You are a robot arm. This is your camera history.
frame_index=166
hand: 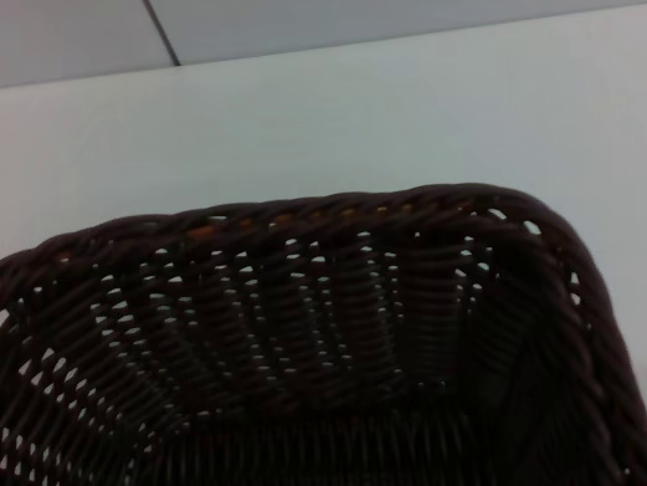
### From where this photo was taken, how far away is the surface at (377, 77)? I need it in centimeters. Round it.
41 cm.

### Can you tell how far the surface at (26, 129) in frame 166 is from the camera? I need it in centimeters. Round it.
44 cm.

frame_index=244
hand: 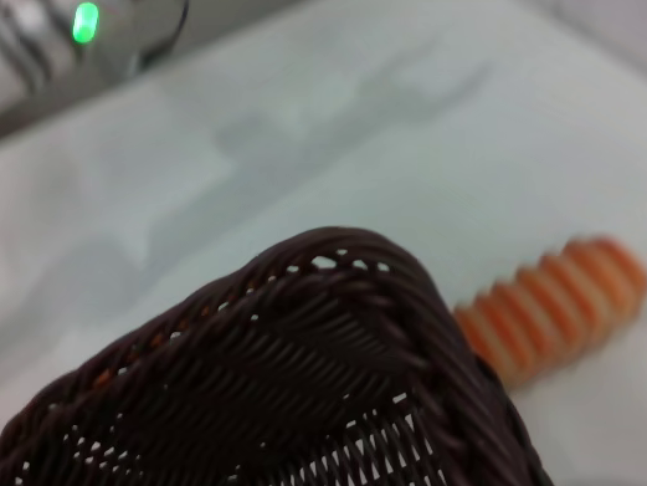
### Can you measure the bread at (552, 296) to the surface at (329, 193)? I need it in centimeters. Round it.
22 cm.

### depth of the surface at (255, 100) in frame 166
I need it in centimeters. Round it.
42 cm.

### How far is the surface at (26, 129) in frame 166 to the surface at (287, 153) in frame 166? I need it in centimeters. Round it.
16 cm.

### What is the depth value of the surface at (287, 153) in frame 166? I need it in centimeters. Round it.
40 cm.

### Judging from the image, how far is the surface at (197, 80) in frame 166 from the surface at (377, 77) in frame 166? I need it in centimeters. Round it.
10 cm.

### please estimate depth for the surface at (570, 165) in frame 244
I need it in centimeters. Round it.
56 cm.

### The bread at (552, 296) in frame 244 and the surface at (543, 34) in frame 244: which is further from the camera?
The surface at (543, 34) in frame 244.

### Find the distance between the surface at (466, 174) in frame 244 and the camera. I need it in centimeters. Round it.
58 cm.

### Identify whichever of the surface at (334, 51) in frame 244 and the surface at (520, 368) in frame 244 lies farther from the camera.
The surface at (334, 51) in frame 244.

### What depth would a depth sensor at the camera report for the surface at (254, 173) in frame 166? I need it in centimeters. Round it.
39 cm.

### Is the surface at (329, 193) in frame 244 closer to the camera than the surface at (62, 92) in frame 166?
No.

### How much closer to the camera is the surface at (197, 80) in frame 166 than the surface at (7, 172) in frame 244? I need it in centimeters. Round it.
29 cm.

